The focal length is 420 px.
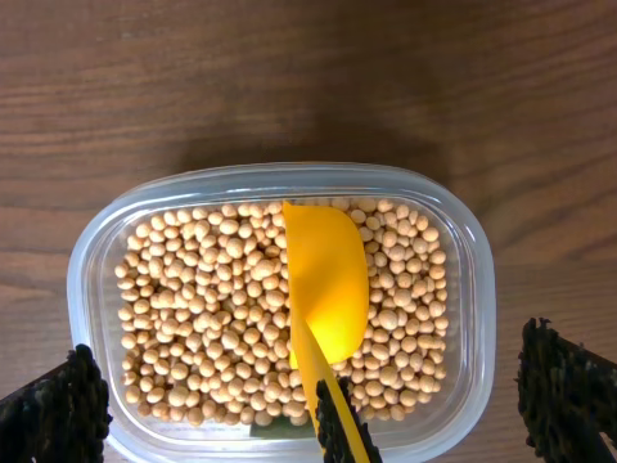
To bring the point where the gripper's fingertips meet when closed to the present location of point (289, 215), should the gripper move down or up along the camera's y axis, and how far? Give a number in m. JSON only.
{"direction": "up", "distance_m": 0.040}

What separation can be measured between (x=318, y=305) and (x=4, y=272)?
0.192m

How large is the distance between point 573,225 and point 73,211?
0.269m

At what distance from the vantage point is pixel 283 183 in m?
0.153

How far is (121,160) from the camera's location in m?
0.219

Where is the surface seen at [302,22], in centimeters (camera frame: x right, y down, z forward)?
(-0.3, -10.6, 21.0)

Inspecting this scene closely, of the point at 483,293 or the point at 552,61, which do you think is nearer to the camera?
the point at 483,293

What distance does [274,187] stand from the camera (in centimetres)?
15.3

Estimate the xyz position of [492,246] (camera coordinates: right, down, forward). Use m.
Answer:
(0.099, 0.008, 0.226)

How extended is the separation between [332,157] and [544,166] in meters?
0.111

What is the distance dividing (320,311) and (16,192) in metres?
0.187

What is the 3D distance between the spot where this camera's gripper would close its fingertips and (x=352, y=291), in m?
0.057

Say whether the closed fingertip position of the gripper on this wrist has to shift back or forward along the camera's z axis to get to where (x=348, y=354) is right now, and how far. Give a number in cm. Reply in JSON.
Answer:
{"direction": "forward", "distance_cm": 5.8}

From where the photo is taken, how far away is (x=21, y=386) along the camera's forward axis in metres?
0.237

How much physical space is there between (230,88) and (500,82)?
5.45 inches

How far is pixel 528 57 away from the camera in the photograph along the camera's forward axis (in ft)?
0.698

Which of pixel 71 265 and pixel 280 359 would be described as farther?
pixel 280 359

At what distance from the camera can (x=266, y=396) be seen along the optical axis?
0.574 feet

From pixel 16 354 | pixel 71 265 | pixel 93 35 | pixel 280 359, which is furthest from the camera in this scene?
pixel 16 354

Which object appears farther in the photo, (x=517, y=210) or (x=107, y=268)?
(x=517, y=210)

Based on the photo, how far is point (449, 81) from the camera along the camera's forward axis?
0.214 m

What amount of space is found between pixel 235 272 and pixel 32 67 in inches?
6.26

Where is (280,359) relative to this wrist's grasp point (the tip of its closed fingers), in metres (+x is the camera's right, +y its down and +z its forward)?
(-0.009, 0.019, 0.078)

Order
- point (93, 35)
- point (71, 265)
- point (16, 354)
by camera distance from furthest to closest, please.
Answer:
point (16, 354) > point (93, 35) > point (71, 265)

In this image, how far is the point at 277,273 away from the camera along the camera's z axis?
17.1 cm

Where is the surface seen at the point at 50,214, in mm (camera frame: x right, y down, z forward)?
(-141, -9, 223)

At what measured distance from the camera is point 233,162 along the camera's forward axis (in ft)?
0.718
